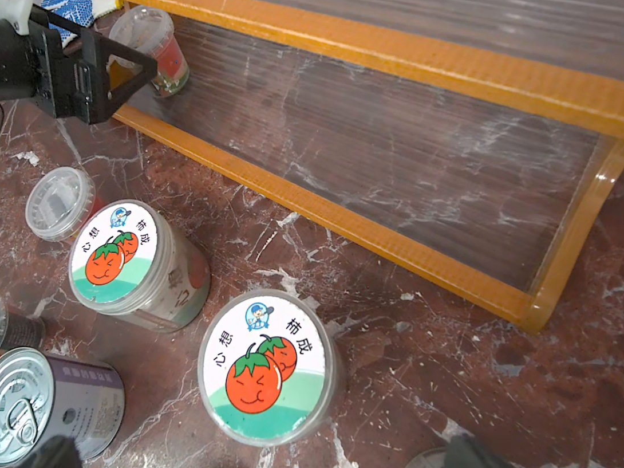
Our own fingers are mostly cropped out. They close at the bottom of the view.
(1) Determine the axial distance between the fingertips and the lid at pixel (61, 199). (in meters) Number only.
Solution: 0.281
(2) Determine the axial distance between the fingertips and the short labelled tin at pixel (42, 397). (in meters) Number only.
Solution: 0.131
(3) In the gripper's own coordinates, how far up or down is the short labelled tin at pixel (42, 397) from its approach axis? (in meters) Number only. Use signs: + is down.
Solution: 0.131
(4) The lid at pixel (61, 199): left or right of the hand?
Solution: left
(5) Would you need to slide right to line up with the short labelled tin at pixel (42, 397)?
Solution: No
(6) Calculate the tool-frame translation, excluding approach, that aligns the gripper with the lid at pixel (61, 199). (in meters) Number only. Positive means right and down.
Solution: -0.194, 0.052
